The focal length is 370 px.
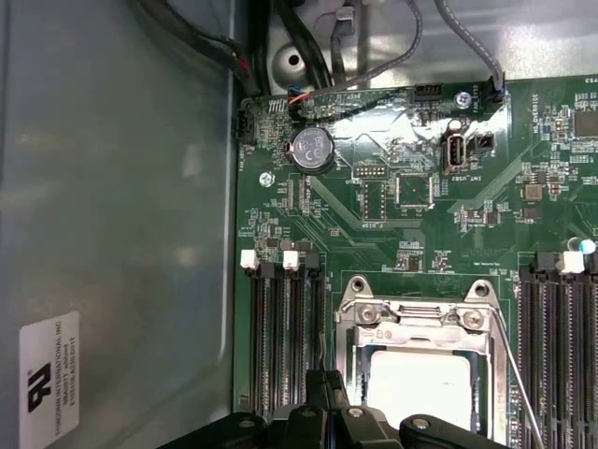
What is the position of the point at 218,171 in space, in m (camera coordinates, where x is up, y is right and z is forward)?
(0.028, -0.038, 0.178)

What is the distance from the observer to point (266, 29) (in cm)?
21.1

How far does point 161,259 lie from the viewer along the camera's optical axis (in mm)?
133

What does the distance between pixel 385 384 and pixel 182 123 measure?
14.2 cm

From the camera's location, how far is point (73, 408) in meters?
0.094

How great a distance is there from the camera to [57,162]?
88 mm

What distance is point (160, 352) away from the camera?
0.133m

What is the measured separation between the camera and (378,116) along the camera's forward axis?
0.180 meters

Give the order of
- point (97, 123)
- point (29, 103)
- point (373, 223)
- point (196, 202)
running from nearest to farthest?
point (29, 103), point (97, 123), point (196, 202), point (373, 223)

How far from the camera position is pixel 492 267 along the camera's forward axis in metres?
0.167

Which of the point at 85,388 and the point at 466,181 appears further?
the point at 466,181

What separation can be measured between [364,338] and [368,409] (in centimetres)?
5.2

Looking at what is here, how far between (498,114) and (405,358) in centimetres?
11.9

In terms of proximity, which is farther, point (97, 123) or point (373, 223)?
point (373, 223)

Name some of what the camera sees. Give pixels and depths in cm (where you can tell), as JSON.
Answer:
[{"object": "cpu cover", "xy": [417, 323], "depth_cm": 16.7}, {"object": "thin wire lever", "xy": [512, 359]}]

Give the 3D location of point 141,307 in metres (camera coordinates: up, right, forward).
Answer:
(-0.026, -0.052, 0.122)

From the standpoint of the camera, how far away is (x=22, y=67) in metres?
0.079
